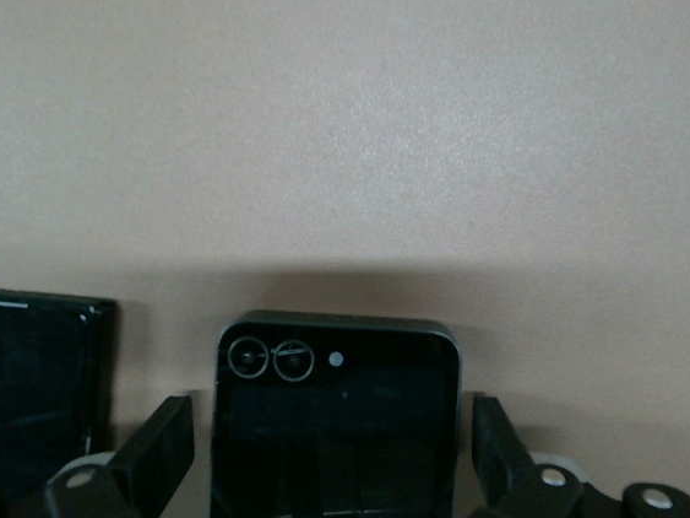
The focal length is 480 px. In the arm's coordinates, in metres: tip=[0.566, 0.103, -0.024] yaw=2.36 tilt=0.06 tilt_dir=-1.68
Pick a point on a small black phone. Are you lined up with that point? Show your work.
Small black phone: at (336, 421)
Where the gripper would land: (333, 408)
Error right in the picture ~ 0.004 m
Error up in the picture ~ 0.006 m (measured parallel to the ground, though from here the point appears below the landing spot)
Picture right, in the arm's axes = (cos(yaw), sin(yaw)) = (cos(2.36), sin(2.36)) = (-0.710, 0.704)
Picture up, in the arm's axes = (-sin(yaw), cos(yaw)) = (-0.704, -0.710)
Move = error right * picture right + error up * picture up = 0.004 * (-0.710, 0.704) + 0.006 * (-0.704, -0.710) = (-0.007, -0.001) m
New position = tip + move = (0.566, 0.103) + (-0.007, -0.001) = (0.559, 0.102) m
Length of the move = sqrt((-0.007)**2 + (-0.001)**2) = 0.007 m
Lined up (within 0.02 m)? 0.007 < 0.02, so yes
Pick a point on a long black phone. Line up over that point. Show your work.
Long black phone: at (34, 390)
Where the gripper would land: (333, 408)
Error right in the picture ~ -0.088 m
Error up in the picture ~ 0.016 m
Picture right, in the arm's axes = (cos(yaw), sin(yaw)) = (cos(2.36), sin(2.36)) = (-0.710, 0.704)
Picture up, in the arm's axes = (-sin(yaw), cos(yaw)) = (-0.704, -0.710)
Move = error right * picture right + error up * picture up = -0.088 * (-0.710, 0.704) + 0.016 * (-0.704, -0.710) = (0.051, -0.073) m
New position = tip + move = (0.566, 0.103) + (0.051, -0.073) = (0.617, 0.030) m
Length of the move = sqrt(0.051**2 + (-0.073)**2) = 0.089 m
Already lined up (within 0.02 m)? 0.089 >= 0.02, so no
